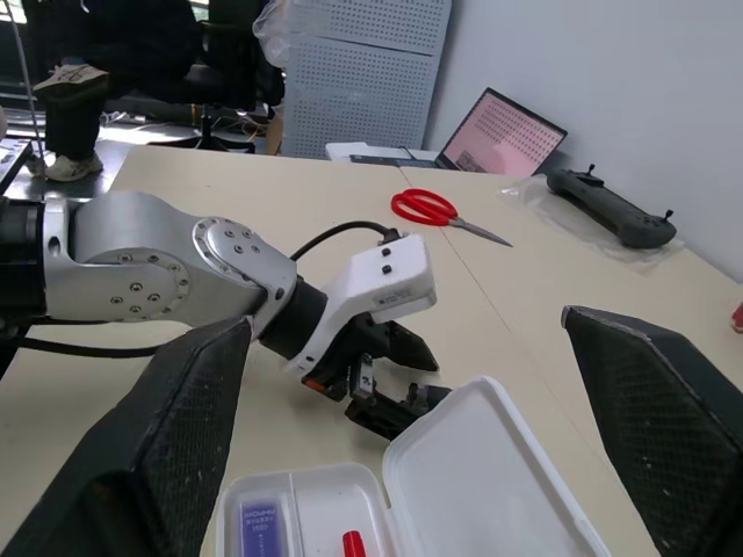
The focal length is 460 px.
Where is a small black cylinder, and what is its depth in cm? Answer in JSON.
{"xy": [21, 217], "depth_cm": 21.3}
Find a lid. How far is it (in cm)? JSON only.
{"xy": [476, 487], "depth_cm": 21.9}
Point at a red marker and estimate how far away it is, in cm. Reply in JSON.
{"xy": [352, 539], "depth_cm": 23.9}
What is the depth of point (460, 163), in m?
1.189
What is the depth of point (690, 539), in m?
0.064
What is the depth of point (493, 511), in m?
0.208
